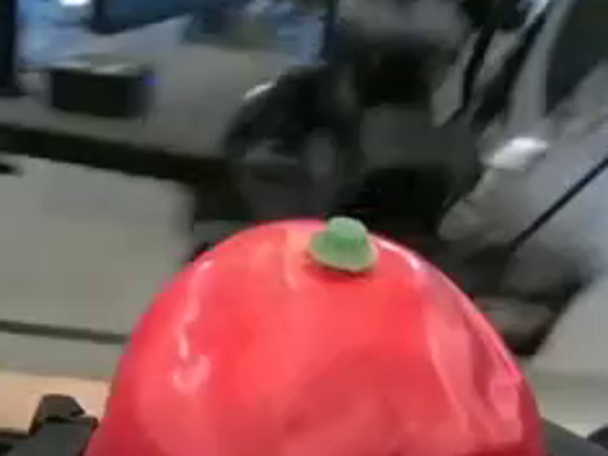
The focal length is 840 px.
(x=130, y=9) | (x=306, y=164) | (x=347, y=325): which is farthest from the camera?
(x=130, y=9)

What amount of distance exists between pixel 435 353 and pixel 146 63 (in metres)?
1.009

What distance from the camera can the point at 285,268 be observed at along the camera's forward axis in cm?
8.9

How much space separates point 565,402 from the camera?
2548 millimetres

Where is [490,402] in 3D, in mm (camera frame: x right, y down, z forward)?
(18, 17, 84)

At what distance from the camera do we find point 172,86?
116.4 cm

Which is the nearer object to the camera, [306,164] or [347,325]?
[347,325]

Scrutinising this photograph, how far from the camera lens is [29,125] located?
99.2cm

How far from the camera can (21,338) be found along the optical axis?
2.479 meters

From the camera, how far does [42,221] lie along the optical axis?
3.286 meters

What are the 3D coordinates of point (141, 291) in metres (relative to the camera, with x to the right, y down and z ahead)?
(-0.564, 0.218, 2.831)

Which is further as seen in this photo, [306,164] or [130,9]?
[130,9]

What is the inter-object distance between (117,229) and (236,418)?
3312 millimetres

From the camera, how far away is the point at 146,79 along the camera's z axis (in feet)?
3.428

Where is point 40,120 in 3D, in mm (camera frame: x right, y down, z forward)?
(-321, -130, 999)

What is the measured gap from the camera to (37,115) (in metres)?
1.011

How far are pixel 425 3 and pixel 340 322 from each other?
0.368m

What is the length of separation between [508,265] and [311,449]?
345 mm

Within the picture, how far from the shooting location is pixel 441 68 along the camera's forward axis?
421mm

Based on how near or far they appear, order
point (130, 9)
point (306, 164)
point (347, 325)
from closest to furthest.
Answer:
point (347, 325) → point (306, 164) → point (130, 9)

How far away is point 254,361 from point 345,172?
1.073 feet

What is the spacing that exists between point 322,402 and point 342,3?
361 mm
